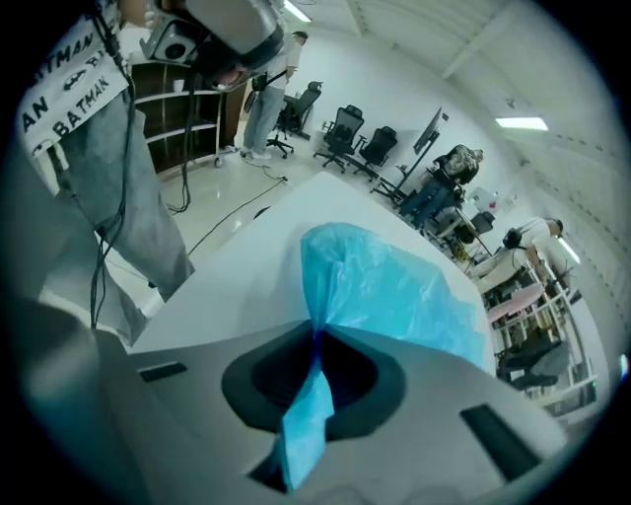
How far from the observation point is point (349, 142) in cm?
215.3

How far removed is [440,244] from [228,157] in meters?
3.856

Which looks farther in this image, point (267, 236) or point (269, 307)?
point (267, 236)

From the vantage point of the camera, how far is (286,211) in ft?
0.794

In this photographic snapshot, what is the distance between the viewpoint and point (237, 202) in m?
1.363

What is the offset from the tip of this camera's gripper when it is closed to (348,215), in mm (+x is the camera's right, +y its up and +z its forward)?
(68, 120, 173)

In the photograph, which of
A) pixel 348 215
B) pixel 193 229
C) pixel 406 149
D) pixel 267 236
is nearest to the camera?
pixel 267 236

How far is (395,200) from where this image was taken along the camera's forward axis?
253.6 cm

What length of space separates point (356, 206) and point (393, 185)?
3301 mm

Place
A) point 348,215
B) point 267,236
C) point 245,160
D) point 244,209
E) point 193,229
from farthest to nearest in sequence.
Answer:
point 245,160 > point 244,209 > point 193,229 > point 348,215 > point 267,236

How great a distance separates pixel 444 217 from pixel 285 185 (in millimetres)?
3434

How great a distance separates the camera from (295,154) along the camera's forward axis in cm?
228.3

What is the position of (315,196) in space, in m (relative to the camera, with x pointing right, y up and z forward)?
(-0.004, 0.104, 0.280)

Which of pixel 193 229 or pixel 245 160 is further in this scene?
pixel 245 160

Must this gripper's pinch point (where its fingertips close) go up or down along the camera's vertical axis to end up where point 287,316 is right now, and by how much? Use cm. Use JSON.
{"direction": "down", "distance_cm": 2.4}

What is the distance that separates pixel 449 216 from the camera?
257.5 cm

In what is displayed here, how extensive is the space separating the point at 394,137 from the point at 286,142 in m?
2.139

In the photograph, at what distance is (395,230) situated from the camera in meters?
0.303

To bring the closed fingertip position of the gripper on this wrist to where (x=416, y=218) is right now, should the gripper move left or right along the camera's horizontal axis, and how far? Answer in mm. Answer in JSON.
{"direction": "right", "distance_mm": 1569}

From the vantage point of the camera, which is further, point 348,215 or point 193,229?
point 193,229

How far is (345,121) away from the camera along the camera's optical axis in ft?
6.600

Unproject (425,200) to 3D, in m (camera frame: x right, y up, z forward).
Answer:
(1.688, 0.768, 1.947)

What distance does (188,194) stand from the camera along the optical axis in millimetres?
1214

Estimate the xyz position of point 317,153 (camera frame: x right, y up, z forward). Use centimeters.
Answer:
(1.2, 175.0, 240.3)

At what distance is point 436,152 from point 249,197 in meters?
3.524

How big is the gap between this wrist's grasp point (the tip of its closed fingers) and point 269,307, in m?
0.076

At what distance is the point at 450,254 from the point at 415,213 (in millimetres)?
1209
